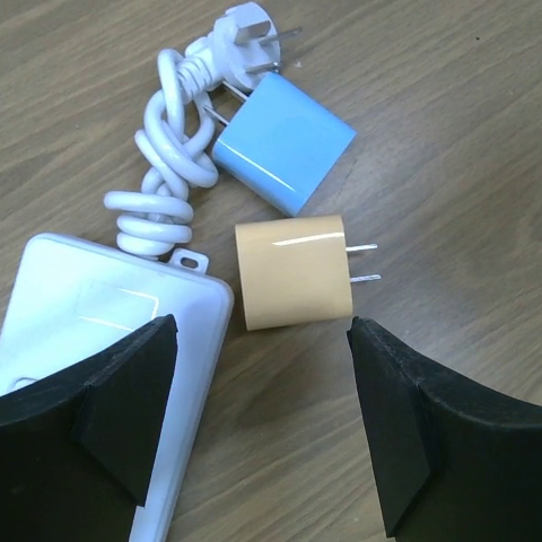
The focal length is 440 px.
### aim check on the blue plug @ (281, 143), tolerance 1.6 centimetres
no

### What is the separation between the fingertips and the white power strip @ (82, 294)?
Looks like 6.9 centimetres.

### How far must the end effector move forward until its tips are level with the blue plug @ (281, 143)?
Approximately 6.3 centimetres.

